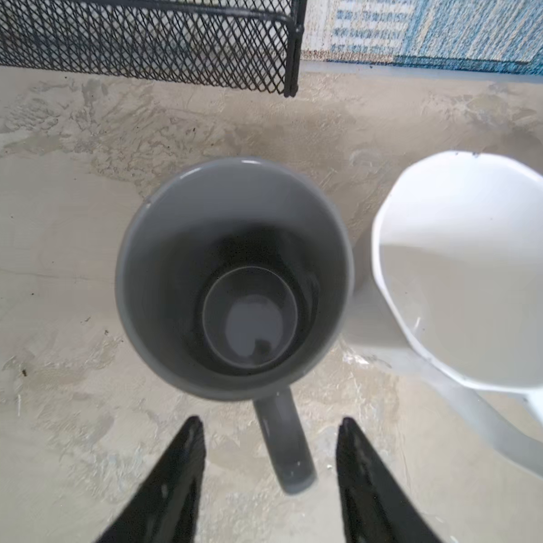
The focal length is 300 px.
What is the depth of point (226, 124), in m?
0.250
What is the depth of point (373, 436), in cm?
18.7
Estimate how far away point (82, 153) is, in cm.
23.8
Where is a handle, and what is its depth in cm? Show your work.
Pixel: (283, 432)
Edge pixels: (267, 448), (305, 436)
Span in the image = sqrt((305 - 267)^2 + (448 - 436)^2) = 40 px
Physical span: about 1.3 cm
Distance = focal length * physical span / span in the image = 300 * 1.3 / 40 = 9.8 cm
